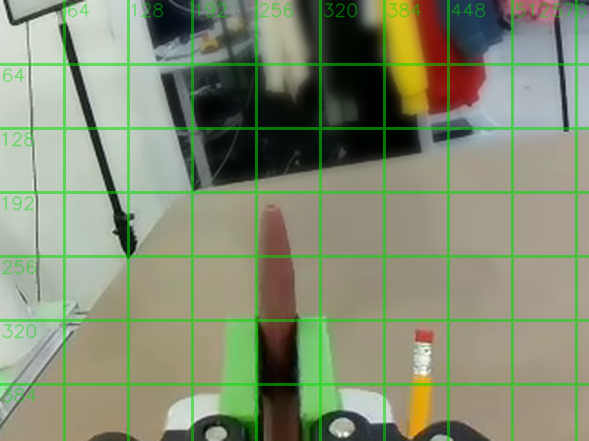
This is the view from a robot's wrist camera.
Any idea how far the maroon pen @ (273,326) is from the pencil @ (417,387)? Going straight from the maroon pen @ (273,326) to the pencil @ (417,387) covers 4.4 inches.
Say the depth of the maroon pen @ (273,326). The distance from the camera to the maroon pen @ (273,326) is 5.5 inches.
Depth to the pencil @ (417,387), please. The distance from the camera to the pencil @ (417,387) is 9.1 inches.
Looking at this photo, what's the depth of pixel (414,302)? From the lens, pixel (414,302) is about 21.3 inches away.
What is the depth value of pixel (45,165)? Pixel (45,165) lies at roughly 68.5 inches from the camera.
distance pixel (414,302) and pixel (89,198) A straight line from pixel (414,302) to pixel (89,198) would be 58.5 inches long.
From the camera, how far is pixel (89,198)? The estimated depth of pixel (89,198) from the camera is 72.7 inches.
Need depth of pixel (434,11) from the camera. Seen from the camera, pixel (434,11) lies at a depth of 66.1 inches.
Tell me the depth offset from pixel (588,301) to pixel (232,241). Subtracting the depth of pixel (588,301) from that of pixel (232,241) gives 9.9 inches.
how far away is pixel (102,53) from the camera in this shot The depth of pixel (102,53) is 68.8 inches.
